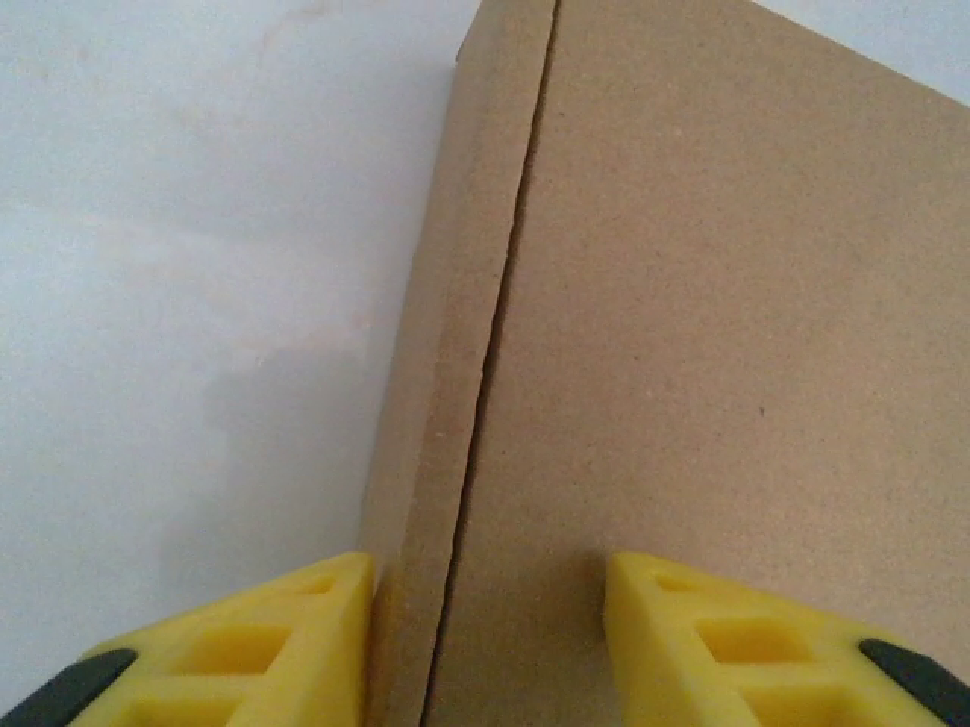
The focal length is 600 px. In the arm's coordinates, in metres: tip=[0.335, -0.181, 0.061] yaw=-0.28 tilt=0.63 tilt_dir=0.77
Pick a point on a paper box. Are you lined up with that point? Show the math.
Paper box: at (728, 303)
Going straight down, the gripper lands at: (495, 584)
Error right in the image ~ 0.040 m
Error up in the image ~ 0.045 m
Image right, in the arm's axes = (cos(yaw), sin(yaw)) = (cos(-0.28), sin(-0.28)) = (0.961, -0.276)
Image up, in the arm's axes = (-sin(yaw), cos(yaw)) = (0.276, 0.961)
Move = error right * image right + error up * image up = 0.040 * (0.961, -0.276) + 0.045 * (0.276, 0.961) = (0.051, 0.032) m
Target = tip + move = (0.335, -0.181) + (0.051, 0.032) = (0.386, -0.149) m
Distance to move = sqrt(0.051**2 + 0.032**2) = 0.060 m
Lined up (within 0.02 m)? 0.060 >= 0.02, so no
